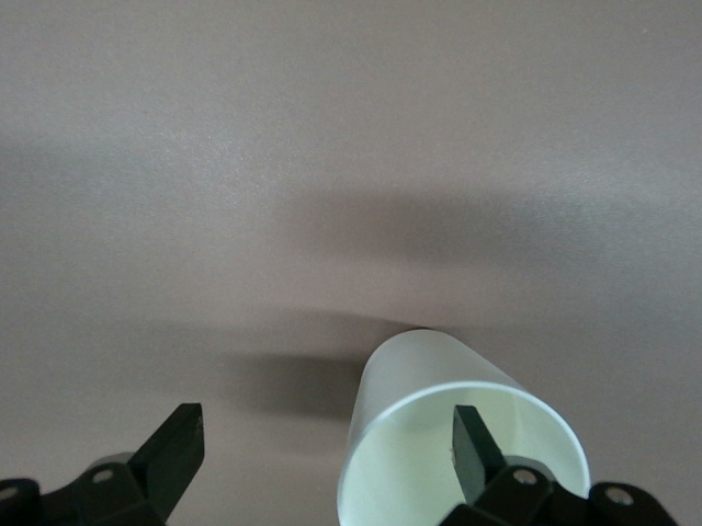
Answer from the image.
Prompt: For the fingertips to meet the white cup, what sideways, vertical and forward/back shift is required? Use mm. Roughly is fine.
Response: 28 millimeters right, 26 millimeters down and 7 millimeters forward in the gripper frame.

